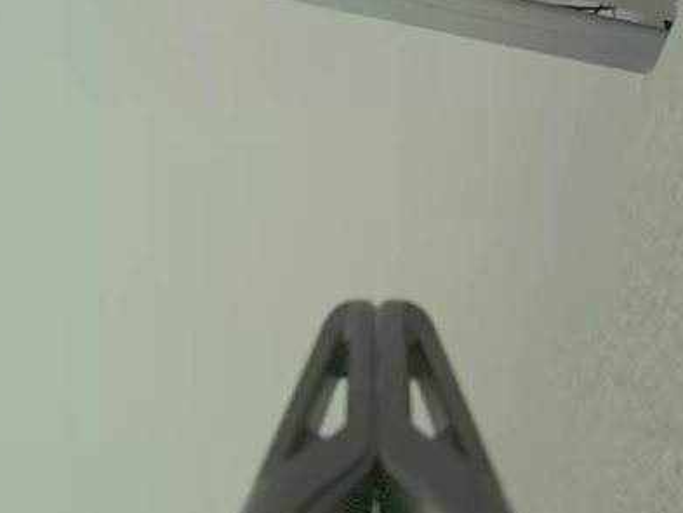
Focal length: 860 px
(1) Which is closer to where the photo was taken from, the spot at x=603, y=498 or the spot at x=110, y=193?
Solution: the spot at x=603, y=498
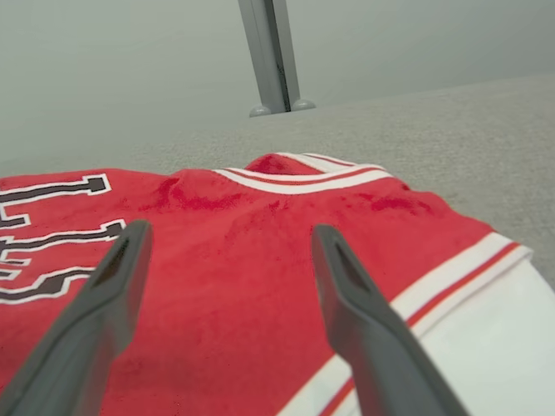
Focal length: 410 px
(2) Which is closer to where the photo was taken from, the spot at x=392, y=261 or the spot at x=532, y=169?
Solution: the spot at x=392, y=261
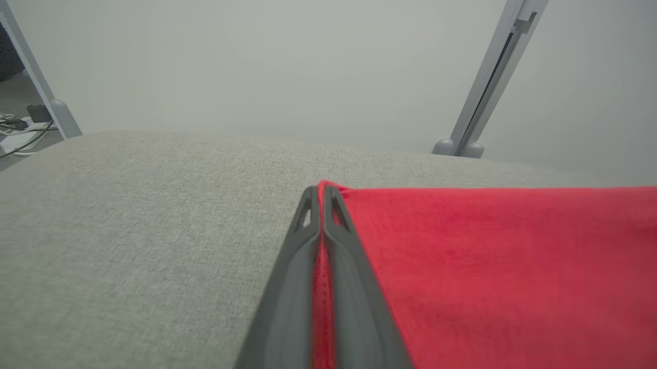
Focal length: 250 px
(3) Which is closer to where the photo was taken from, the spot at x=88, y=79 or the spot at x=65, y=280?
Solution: the spot at x=65, y=280
